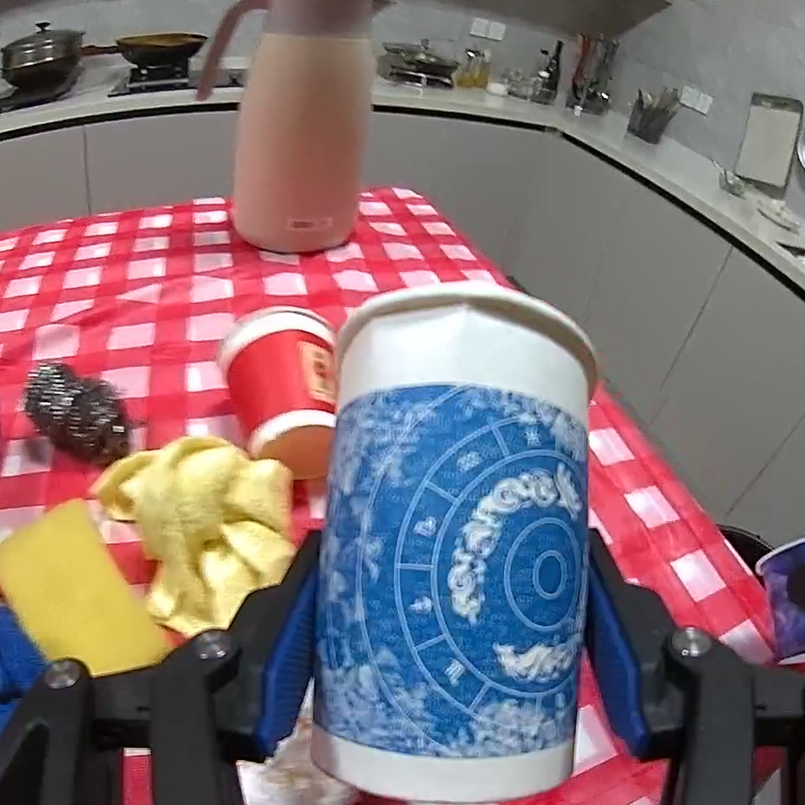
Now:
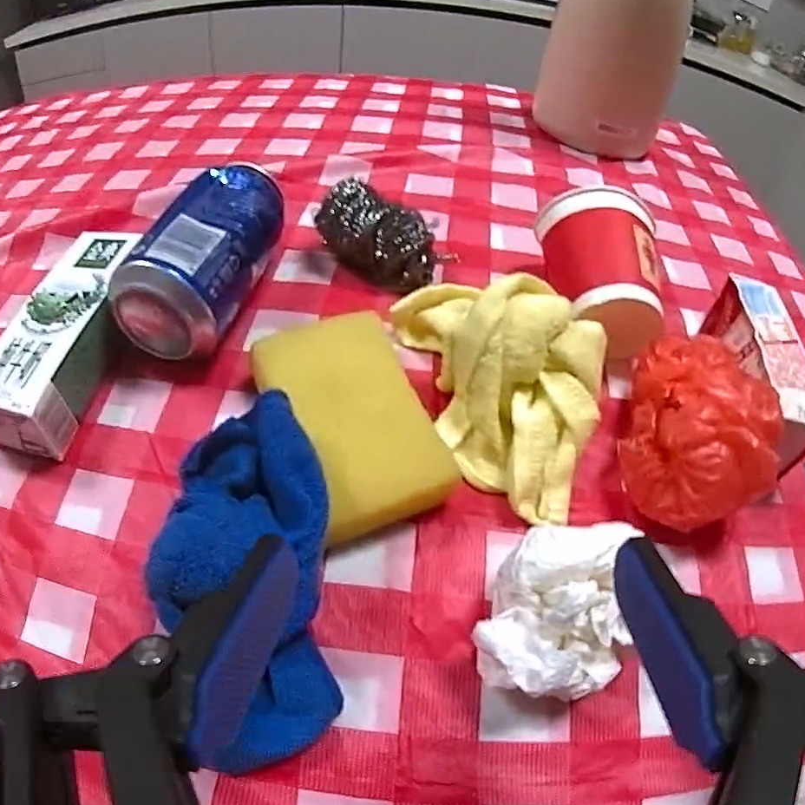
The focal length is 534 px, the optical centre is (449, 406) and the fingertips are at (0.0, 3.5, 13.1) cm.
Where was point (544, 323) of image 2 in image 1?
[209, 483]
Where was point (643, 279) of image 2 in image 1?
[313, 400]
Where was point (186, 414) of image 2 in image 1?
out of view
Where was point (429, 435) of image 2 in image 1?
[137, 612]
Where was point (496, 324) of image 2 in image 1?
[167, 496]
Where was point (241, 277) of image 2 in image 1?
out of view
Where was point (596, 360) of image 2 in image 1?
[274, 500]
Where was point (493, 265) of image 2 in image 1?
[190, 411]
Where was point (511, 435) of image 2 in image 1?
[210, 593]
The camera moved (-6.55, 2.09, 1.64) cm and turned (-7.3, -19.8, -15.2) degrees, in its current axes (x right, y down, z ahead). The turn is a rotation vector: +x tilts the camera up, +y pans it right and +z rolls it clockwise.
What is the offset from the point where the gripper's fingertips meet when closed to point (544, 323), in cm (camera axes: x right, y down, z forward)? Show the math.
Same point in image 1: (209, 483)
Lens distortion: too large to triangulate
Estimated depth: about 21.7 cm
Right of the camera = (x - centre x) * depth / focal length = (544 - 449) * 21.7 / 534 = 3.9 cm
Down from the camera = (y - centre y) * depth / focal length = (323 - 406) * 21.7 / 534 = -3.4 cm
Offset = (right, down, depth) - fingertips = (3.9, -3.4, 21.7) - (0.0, 3.5, 13.1) = (3.9, -6.9, 8.6) cm
Would closing now pinch that exact spot? no
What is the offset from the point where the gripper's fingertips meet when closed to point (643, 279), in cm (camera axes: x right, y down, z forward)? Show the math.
Same point in image 1: (313, 400)
Lens distortion: too large to triangulate
Estimated depth: about 24.6 cm
Right of the camera: about 9.6 cm
Down from the camera: about -6.3 cm
Offset = (right, down, depth) - fingertips = (9.6, -6.3, 24.6) - (0.0, 3.5, 13.1) = (9.6, -9.8, 11.5) cm
Would closing now pinch that exact spot? no
